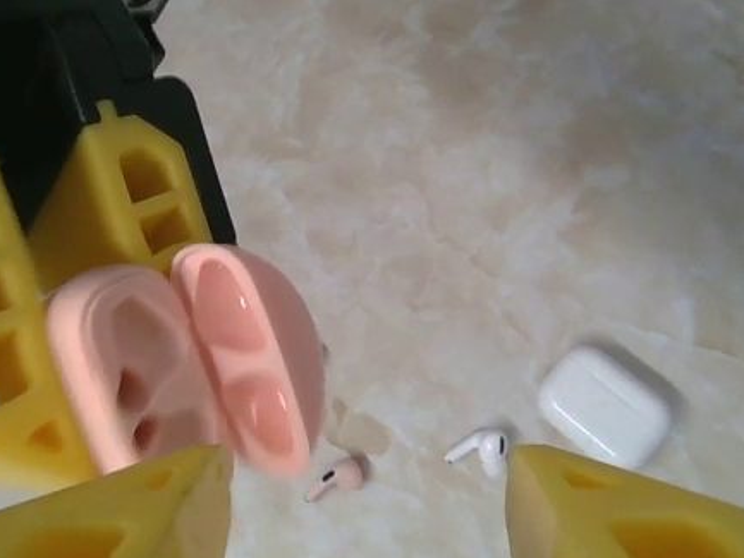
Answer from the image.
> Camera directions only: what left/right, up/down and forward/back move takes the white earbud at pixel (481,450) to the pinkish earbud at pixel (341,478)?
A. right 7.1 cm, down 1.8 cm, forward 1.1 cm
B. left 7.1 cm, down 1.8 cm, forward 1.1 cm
B
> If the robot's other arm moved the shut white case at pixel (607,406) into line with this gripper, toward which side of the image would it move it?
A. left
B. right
A
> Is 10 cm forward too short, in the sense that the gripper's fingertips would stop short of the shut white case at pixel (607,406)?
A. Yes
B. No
A
